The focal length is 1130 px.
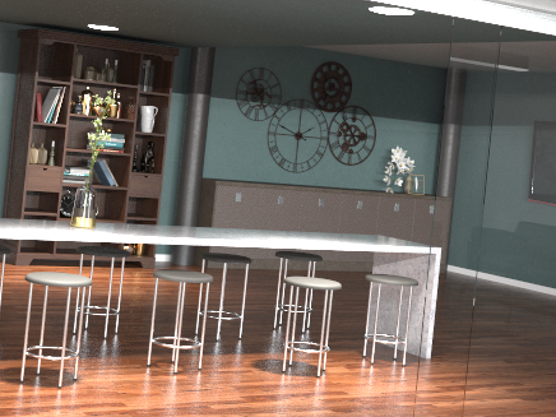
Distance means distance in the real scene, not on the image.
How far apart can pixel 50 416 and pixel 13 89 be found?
5.39 metres

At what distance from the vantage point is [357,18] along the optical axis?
6616 millimetres

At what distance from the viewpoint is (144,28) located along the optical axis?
8856mm

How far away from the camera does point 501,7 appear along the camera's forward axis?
4901mm

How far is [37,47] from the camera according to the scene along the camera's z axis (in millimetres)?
9350

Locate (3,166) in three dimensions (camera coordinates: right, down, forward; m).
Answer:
(-2.39, -0.37, 9.82)

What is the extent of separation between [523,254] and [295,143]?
6468mm

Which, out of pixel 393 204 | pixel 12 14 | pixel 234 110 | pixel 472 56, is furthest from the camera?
pixel 393 204

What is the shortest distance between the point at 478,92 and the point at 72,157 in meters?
5.84

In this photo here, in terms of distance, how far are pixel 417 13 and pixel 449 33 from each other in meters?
0.94

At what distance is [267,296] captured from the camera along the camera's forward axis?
361 inches

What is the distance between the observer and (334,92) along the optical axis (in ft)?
38.4

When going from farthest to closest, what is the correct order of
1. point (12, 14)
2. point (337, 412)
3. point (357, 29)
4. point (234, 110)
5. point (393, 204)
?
point (393, 204), point (234, 110), point (12, 14), point (357, 29), point (337, 412)

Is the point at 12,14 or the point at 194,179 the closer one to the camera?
the point at 12,14

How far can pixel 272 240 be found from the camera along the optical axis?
21.3 ft

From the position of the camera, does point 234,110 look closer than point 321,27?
No

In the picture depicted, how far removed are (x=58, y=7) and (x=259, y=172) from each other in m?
3.92

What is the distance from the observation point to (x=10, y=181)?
31.8 ft

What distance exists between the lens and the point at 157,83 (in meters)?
10.3

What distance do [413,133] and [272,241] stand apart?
20.3 ft

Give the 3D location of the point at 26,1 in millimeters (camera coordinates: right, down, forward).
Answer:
(-1717, -1408, 7617)

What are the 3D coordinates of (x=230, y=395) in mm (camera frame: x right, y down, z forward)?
(-236, 918, 5640)
